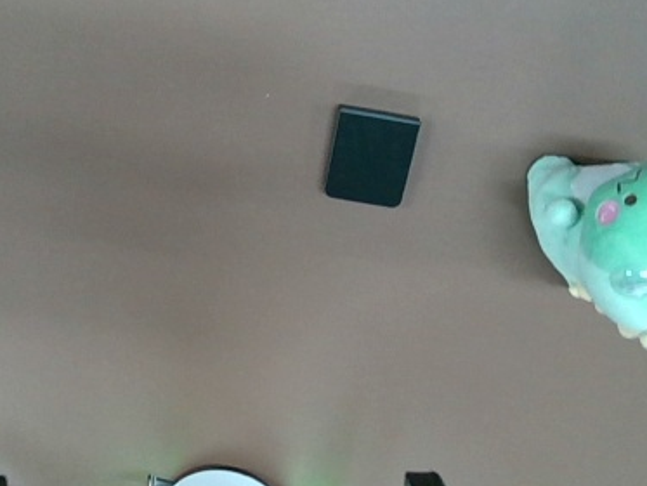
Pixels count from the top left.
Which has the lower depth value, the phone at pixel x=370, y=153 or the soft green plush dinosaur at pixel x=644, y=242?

soft green plush dinosaur

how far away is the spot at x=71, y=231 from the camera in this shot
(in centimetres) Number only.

65.4

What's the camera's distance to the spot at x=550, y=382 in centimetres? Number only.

71.3

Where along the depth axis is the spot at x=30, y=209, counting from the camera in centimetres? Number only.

64.5

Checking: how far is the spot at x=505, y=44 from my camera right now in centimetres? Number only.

57.9

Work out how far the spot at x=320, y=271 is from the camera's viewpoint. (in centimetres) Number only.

66.7

